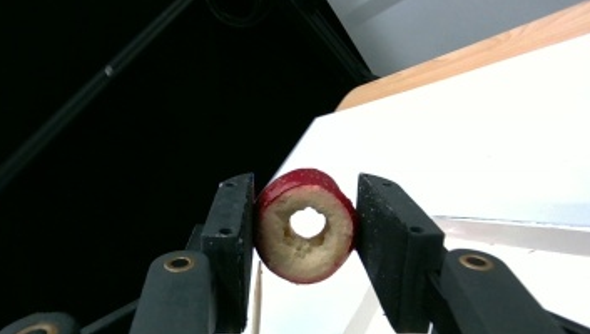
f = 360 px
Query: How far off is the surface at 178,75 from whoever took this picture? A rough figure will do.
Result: It's about 123 cm away.
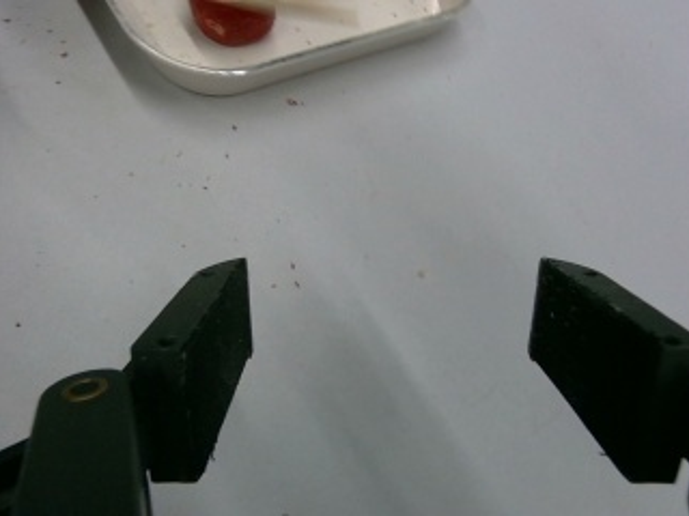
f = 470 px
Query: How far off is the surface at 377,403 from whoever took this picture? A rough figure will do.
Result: It's about 14 cm away.
